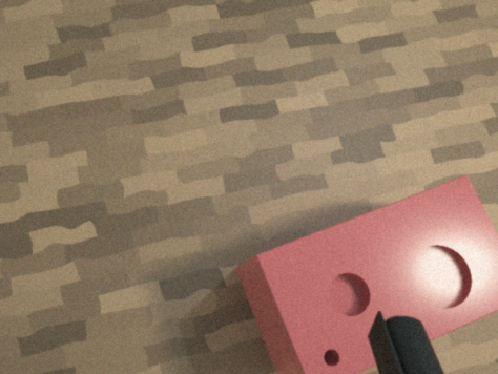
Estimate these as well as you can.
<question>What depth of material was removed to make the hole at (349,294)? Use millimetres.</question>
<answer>7</answer>
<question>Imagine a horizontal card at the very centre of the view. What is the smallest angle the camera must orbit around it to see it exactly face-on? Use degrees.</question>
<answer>18</answer>
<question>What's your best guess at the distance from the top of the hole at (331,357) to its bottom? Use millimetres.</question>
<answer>11</answer>
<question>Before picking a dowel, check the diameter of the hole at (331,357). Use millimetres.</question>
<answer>7</answer>
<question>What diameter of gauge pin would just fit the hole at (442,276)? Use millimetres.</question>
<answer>29</answer>
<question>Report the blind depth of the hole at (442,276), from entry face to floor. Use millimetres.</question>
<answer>5</answer>
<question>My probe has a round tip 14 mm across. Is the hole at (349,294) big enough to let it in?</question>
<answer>Yes</answer>
